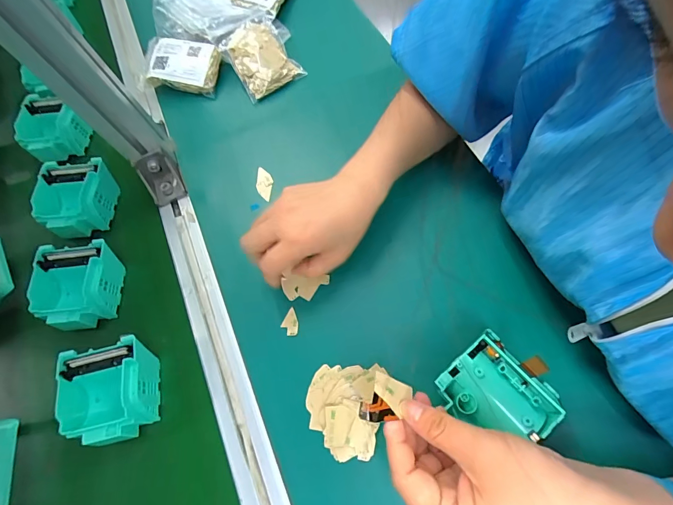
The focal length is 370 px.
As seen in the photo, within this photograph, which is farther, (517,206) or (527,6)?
(517,206)

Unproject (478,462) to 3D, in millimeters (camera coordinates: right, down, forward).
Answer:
(74, 110, 190)

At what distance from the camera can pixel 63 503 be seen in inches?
12.57

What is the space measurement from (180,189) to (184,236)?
0.060m

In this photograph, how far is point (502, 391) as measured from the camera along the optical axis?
270 mm

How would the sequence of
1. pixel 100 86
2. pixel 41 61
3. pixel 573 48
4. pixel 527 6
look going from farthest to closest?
pixel 100 86
pixel 41 61
pixel 527 6
pixel 573 48

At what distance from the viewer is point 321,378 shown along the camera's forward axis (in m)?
0.322

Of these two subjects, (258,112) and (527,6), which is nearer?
(527,6)

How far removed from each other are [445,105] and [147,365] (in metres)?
0.351

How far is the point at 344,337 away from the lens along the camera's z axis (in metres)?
0.335

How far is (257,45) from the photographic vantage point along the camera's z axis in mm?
451

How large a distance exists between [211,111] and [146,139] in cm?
10.6

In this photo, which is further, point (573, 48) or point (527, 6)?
point (527, 6)

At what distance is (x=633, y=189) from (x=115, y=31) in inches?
26.63

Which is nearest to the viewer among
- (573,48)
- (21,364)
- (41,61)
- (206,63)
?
(573,48)

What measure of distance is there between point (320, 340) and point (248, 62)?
34.8 cm

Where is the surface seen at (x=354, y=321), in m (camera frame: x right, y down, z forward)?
(0.017, 0.065, 0.341)

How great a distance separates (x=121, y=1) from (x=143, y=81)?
212mm

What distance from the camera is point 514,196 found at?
0.961ft

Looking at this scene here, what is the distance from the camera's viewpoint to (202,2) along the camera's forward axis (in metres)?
0.474

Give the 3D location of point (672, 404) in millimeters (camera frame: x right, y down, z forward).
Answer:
(212, 96, 230)

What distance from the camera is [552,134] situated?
0.239 metres

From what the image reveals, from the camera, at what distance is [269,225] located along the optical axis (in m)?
0.308
